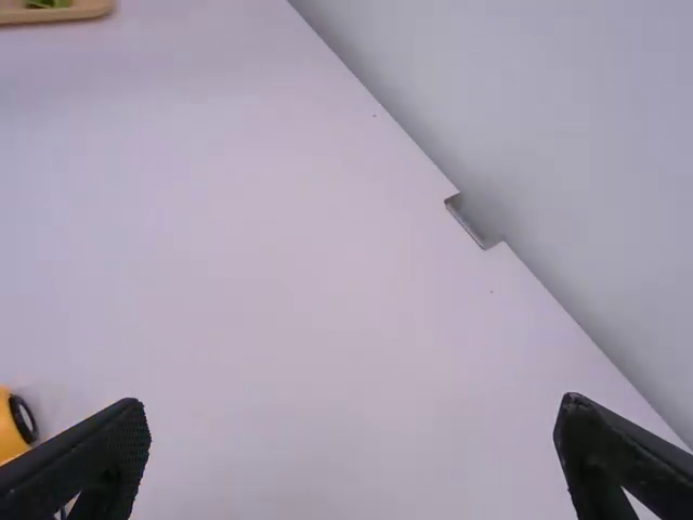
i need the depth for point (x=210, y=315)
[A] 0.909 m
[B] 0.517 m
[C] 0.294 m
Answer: [C] 0.294 m
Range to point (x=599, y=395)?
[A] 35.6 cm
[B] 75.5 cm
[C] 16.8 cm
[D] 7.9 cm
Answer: [A] 35.6 cm
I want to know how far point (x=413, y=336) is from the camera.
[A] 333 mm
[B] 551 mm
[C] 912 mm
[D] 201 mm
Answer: [A] 333 mm
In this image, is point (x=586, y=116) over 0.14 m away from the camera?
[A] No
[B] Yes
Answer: [B] Yes
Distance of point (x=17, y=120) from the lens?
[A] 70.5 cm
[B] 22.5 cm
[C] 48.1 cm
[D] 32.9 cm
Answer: [D] 32.9 cm
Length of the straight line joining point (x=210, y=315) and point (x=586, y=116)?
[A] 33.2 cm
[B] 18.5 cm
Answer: [A] 33.2 cm
